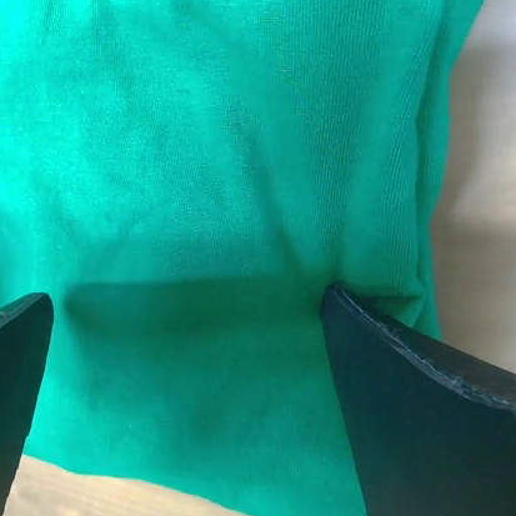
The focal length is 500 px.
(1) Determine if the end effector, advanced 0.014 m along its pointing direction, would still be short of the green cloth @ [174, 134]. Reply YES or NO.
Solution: YES.
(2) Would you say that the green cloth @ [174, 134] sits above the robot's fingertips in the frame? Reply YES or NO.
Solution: YES.
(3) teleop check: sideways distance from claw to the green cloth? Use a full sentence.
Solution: Laterally, the green cloth lies away from the gripper tips by 0.003 m left.
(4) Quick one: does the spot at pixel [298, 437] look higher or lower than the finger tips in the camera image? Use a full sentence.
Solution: The spot at pixel [298, 437] is lower in the camera image.
